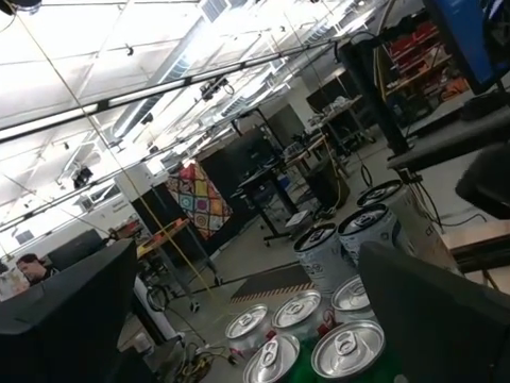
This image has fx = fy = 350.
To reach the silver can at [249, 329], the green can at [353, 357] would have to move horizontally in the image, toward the left.
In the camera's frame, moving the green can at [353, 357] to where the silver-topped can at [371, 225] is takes 5.4 cm to the right, 7.5 cm up and 9.6 cm forward.
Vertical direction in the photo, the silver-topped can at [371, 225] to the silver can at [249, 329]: down.
